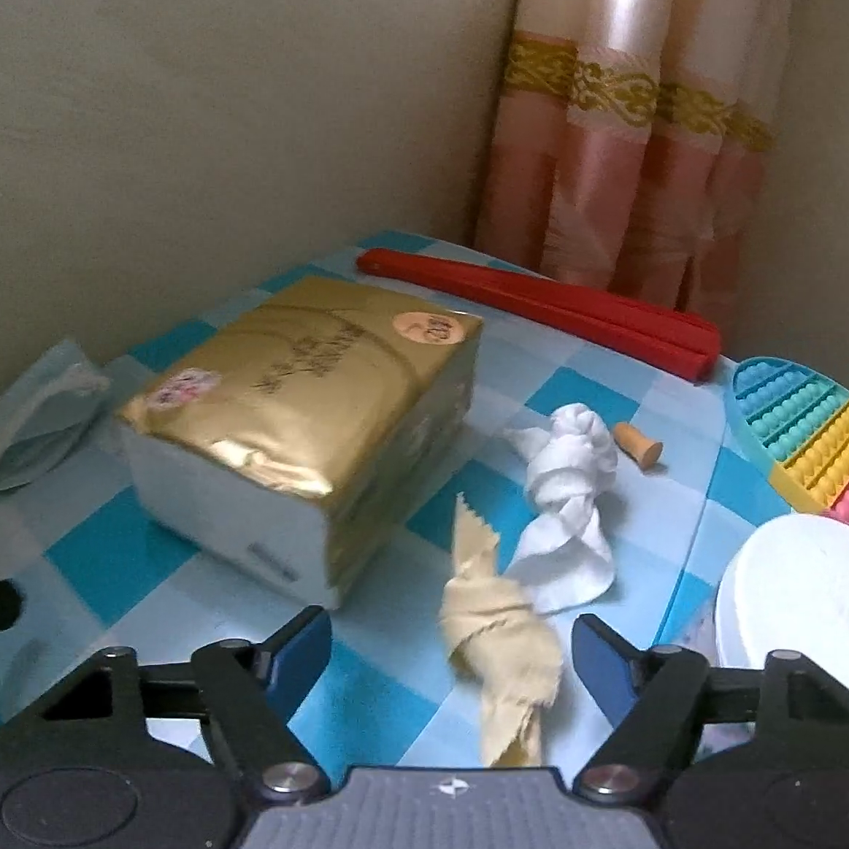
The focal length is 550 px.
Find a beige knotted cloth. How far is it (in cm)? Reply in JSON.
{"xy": [501, 636], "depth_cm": 16.4}
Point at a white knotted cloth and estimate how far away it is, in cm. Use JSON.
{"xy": [566, 504], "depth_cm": 20.7}
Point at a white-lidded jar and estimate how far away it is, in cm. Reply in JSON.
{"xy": [836, 620], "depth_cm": 12.5}
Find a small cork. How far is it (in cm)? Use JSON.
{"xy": [639, 447], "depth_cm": 26.4}
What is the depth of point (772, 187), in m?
0.73
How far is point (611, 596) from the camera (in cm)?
20.8
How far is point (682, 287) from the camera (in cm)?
62.7
